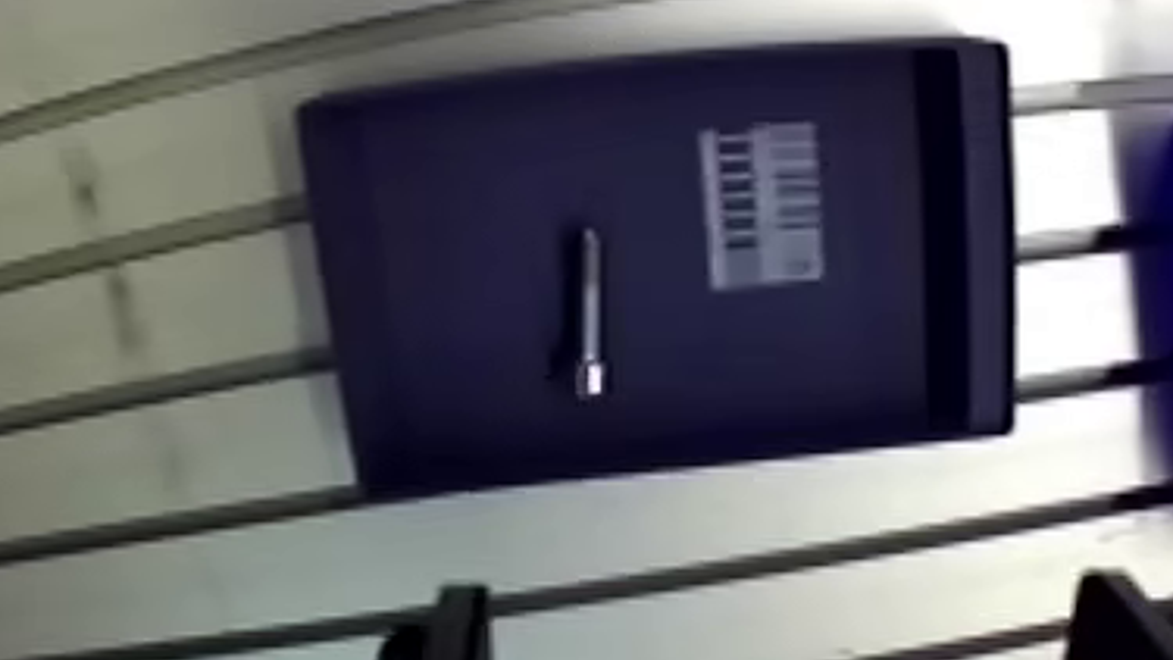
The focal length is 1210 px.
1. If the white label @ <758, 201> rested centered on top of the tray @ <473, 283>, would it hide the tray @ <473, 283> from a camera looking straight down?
no
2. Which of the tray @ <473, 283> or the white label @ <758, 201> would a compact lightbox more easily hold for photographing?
the white label
